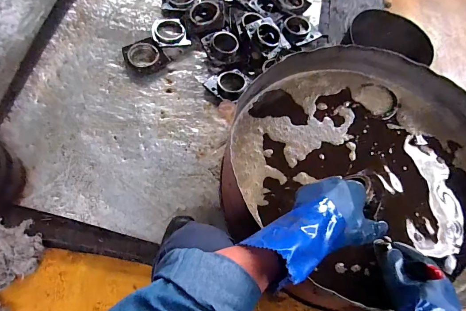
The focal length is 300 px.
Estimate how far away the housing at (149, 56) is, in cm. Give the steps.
Edges: (126, 64), (163, 50)
Real size ≈ 15.1 cm
Size in pixels = √((163 - 126)² + (64 - 50)²) = 40 px
Distance = focal length · real size / size in pixels = 300 · 15.1 / 40 = 113.2 cm
